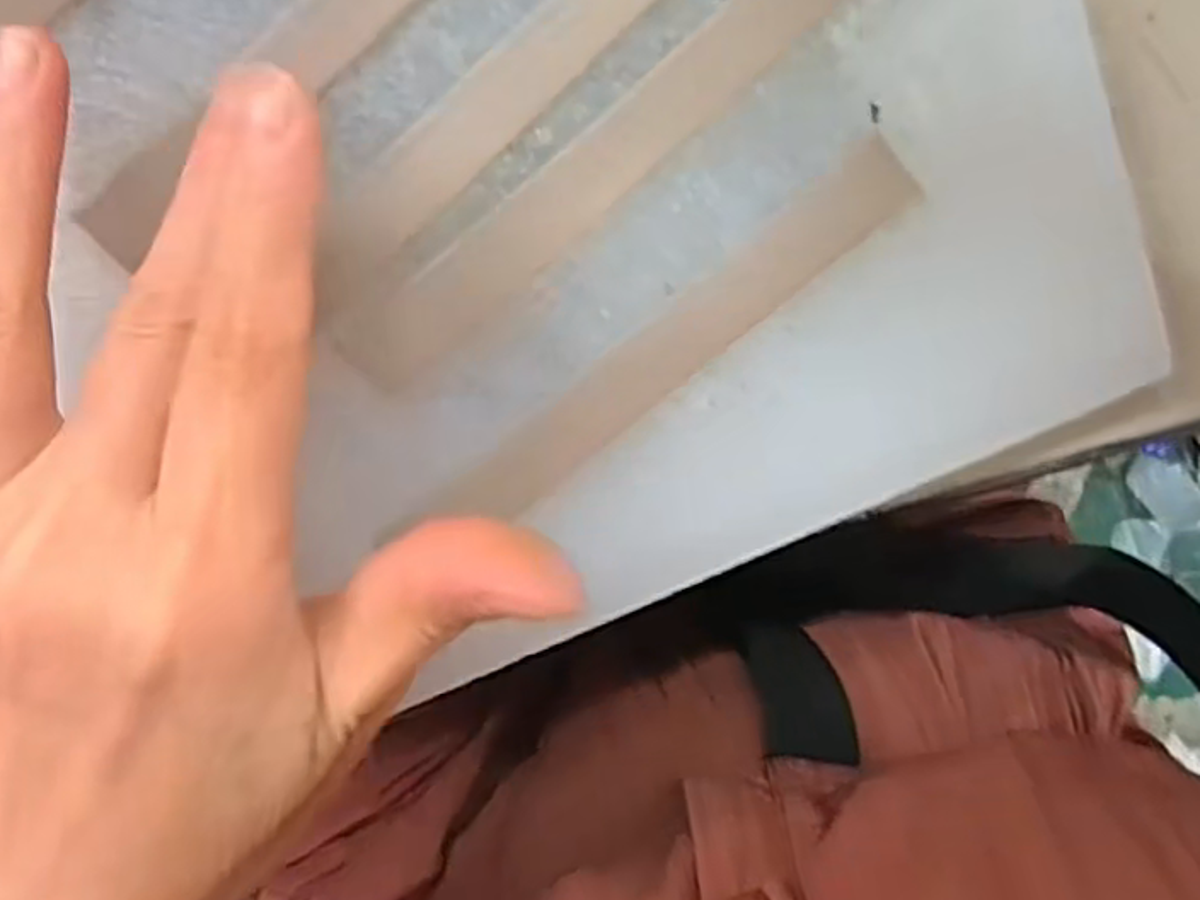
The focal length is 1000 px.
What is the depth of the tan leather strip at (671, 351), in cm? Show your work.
Endpoints: (462, 514), (899, 166)
Actual size ≈ 11.9 cm
Apparent size = √((899 - 462)² + (514 - 166)²) = 559 px
Depth = focal length · actual size / apparent size = 1000 · 11.9 / 559 = 21.3 cm
